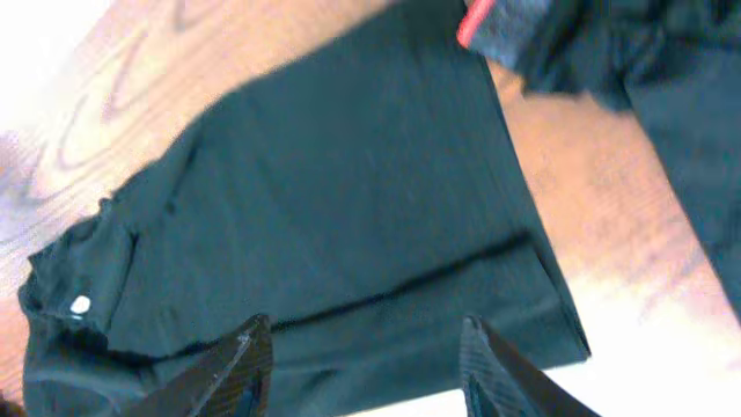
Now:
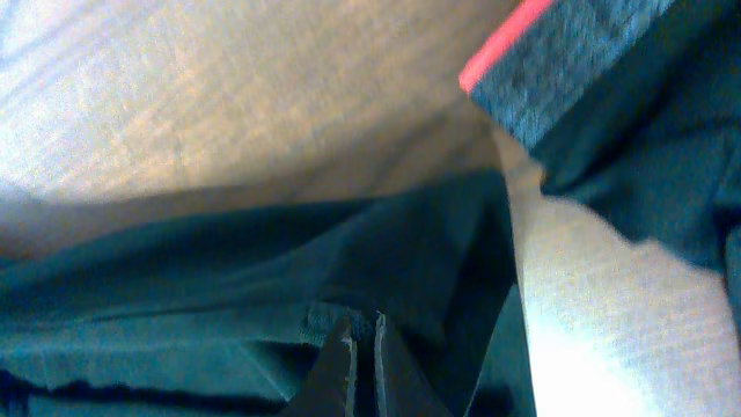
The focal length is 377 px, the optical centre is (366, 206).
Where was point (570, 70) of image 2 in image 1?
[521, 16]
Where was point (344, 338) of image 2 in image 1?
on the gripper
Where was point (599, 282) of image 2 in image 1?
[571, 143]
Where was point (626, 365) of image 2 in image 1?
[602, 193]
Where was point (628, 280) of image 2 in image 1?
[588, 138]
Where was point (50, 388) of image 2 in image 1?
[175, 346]
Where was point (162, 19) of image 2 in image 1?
[247, 49]
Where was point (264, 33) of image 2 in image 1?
[322, 42]
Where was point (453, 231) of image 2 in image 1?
[471, 135]
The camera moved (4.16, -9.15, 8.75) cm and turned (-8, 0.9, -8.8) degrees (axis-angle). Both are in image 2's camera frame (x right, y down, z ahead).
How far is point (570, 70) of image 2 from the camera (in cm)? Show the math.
In image 1: (521, 16)
Lens distortion: small
Corrected for the turn = (521, 16) rotated by (8, -0.9, 8.8) degrees = (560, -25)
Shift in y = -25 − 70 = -95 px
Pixels from centre = -25 − 206 = -231 px
Depth = (focal length × move down − pixels from centre × move ahead) / shift = (377 × (-9.15) − (-231) × 8.75) / (-95) = (-3449.55 − (-2021.25)) / (-95) = -1428.3 / (-95) = 15.0 cm
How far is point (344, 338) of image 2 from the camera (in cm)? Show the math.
In image 1: it moves with the camera, so can't triangulate
Depth ≈ 8.0 cm
